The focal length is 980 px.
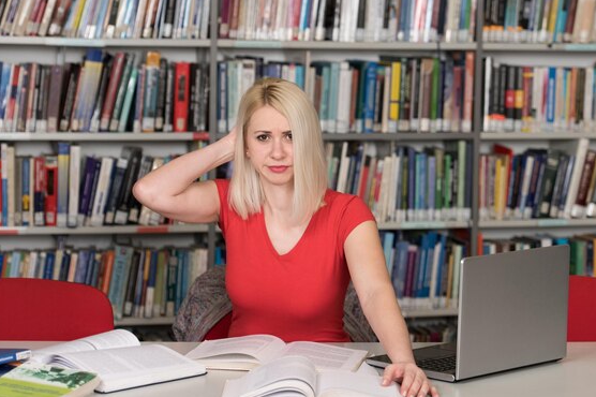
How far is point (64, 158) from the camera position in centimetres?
366

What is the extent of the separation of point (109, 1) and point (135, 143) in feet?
1.97

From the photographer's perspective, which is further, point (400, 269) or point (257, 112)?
point (400, 269)

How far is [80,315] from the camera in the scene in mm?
2416

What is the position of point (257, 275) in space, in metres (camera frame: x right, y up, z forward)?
(-0.10, -0.19, 2.46)

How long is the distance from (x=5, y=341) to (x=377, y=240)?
90cm

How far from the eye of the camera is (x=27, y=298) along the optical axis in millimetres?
2437

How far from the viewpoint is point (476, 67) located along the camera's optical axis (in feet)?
12.7

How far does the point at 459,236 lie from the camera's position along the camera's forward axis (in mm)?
4080

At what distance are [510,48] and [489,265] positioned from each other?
225cm

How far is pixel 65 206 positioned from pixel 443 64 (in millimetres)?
1559

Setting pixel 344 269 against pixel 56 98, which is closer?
pixel 344 269

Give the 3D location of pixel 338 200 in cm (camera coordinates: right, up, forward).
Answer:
(10, 0, 251)

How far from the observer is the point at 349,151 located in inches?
155

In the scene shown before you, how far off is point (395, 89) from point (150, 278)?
1198 mm

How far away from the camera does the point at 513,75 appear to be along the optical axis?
3924mm

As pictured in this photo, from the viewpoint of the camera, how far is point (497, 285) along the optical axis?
6.05 ft

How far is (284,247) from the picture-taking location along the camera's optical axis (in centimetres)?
249

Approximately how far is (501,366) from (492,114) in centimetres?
216

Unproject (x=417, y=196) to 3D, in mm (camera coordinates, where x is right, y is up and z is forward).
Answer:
(477, 6, 3904)
